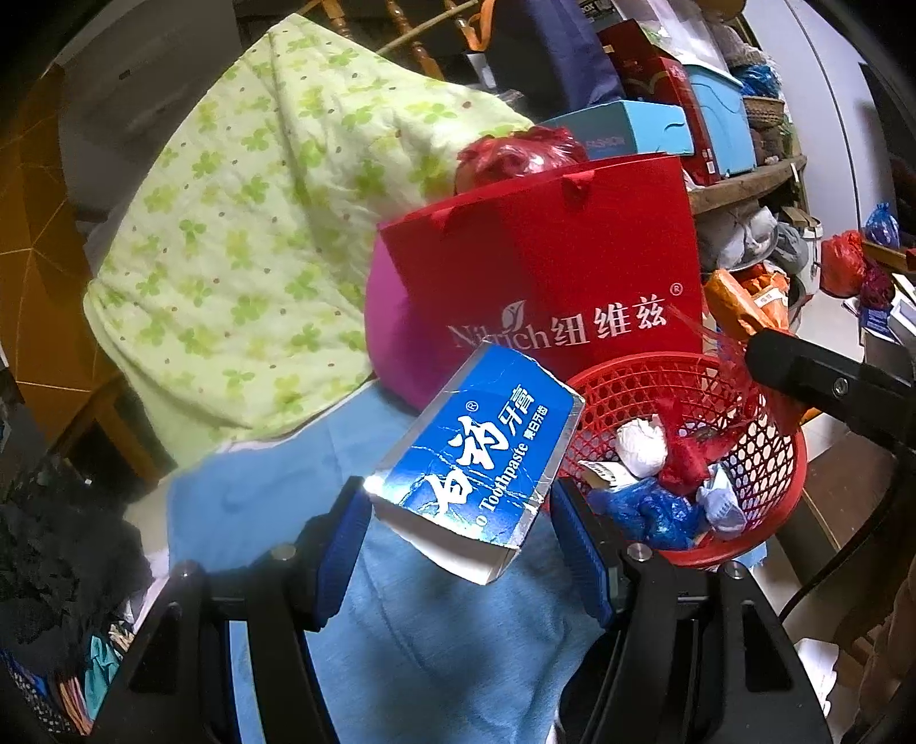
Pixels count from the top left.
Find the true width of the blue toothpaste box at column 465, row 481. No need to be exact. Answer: 5 cm
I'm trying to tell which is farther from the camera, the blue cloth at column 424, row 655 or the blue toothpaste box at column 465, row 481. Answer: The blue cloth
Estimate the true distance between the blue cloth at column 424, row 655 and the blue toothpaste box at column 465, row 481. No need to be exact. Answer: 28 cm
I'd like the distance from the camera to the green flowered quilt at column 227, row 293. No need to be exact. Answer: 89 cm
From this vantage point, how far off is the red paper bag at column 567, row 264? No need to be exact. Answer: 29 cm
